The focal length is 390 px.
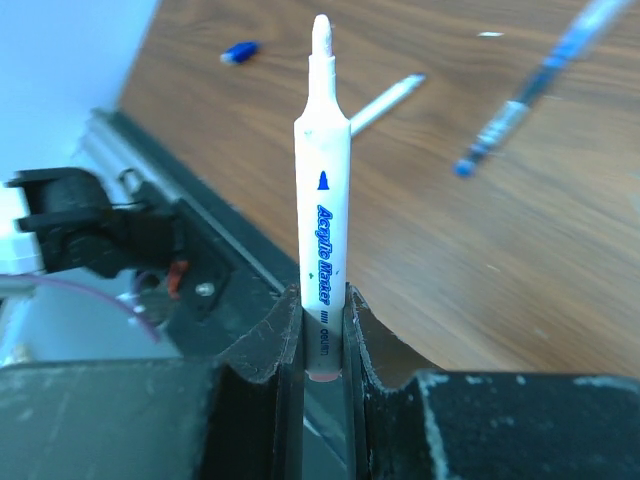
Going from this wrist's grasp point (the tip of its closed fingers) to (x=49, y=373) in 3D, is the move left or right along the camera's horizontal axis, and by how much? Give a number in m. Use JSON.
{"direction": "left", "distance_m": 0.023}

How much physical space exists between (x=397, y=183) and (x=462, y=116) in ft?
0.218

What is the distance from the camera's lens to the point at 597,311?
0.228 m

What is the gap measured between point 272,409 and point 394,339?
5.0cm

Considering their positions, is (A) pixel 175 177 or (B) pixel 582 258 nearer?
(B) pixel 582 258

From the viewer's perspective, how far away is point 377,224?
31.3cm

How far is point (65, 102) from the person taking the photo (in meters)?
0.553

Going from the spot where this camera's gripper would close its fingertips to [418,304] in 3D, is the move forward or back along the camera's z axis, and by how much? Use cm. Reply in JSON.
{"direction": "forward", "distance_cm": 13.9}

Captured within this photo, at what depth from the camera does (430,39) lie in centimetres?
30.2

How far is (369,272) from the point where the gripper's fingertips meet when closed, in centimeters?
16.7

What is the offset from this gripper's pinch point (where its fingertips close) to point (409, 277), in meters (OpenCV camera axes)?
(0.062, 0.005, 0.145)

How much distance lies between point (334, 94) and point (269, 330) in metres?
0.057

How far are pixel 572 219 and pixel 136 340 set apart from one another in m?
0.464

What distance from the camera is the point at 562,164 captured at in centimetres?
24.5

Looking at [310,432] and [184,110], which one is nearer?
[310,432]

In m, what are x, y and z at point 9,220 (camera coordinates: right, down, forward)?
(-0.242, -0.020, 0.296)

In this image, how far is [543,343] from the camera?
0.242 m

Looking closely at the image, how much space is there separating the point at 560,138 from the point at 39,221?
0.376m

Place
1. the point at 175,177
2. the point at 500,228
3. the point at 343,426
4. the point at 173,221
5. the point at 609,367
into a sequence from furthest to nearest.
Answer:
the point at 175,177 > the point at 173,221 > the point at 343,426 > the point at 500,228 > the point at 609,367

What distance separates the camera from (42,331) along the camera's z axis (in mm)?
610

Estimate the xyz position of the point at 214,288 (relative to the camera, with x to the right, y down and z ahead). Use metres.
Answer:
(-0.114, 0.042, 0.395)

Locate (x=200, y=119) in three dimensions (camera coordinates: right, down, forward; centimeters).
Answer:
(-14.7, -14.6, 45.1)

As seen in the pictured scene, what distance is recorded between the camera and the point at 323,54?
0.269ft

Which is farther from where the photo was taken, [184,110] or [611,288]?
[184,110]

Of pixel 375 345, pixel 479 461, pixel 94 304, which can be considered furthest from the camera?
pixel 94 304

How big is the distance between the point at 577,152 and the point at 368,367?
236 mm

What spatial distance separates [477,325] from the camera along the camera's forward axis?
0.264 metres
